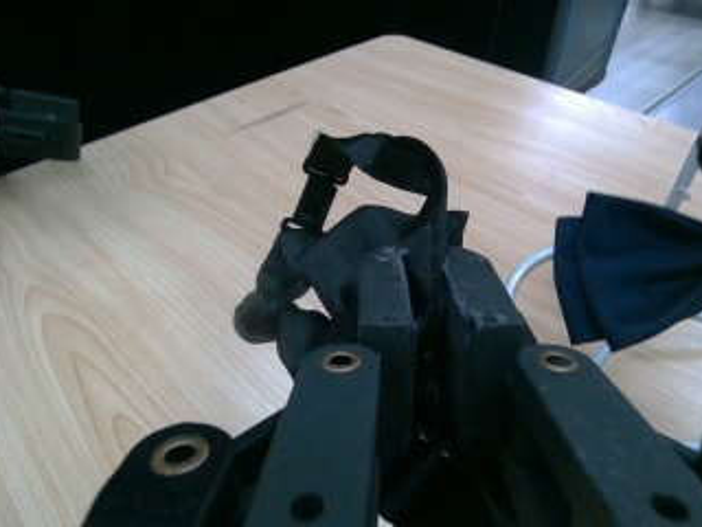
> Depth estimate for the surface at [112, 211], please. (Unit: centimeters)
34.4 centimeters
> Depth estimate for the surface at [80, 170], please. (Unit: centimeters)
38.8 centimeters
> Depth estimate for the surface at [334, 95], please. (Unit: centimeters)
46.6 centimeters
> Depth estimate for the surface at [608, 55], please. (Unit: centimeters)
184.2 centimeters
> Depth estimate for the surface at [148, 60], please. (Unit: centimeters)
101.0 centimeters
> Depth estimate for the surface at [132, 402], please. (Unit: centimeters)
23.2 centimeters
